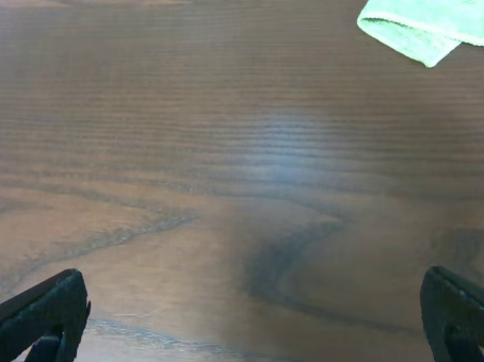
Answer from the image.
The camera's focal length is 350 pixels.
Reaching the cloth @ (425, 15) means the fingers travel 123 millimetres to the right, 69 millimetres up and 193 millimetres forward.
